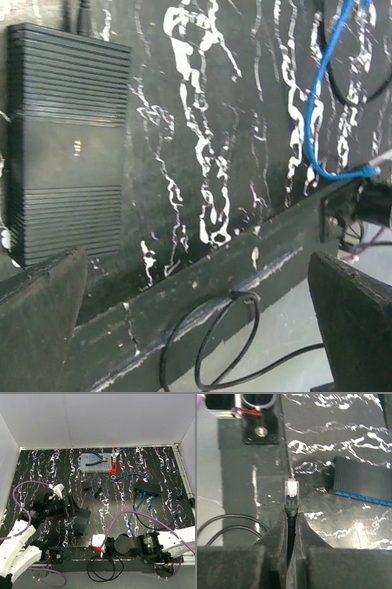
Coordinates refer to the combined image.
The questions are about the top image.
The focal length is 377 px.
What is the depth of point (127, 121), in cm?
27.5
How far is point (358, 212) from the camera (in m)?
0.542
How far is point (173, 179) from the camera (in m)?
0.319
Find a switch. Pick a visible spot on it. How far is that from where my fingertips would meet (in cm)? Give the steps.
Where the fingertips would meet: pixel (195, 257), depth ≈ 14.9 cm
Switch: pixel (68, 143), depth ≈ 22.5 cm
Forward = object depth − fingertip depth = 22.5 − 14.9 = 7.6 cm
Right of the fingertips ≈ -7.8 cm
Down from the fingertips ≈ -5.9 cm
Total distance = √(forward² + right² + down²) = √(7.6² + (-7.8)² + (-5.9)²) = 12.4 cm
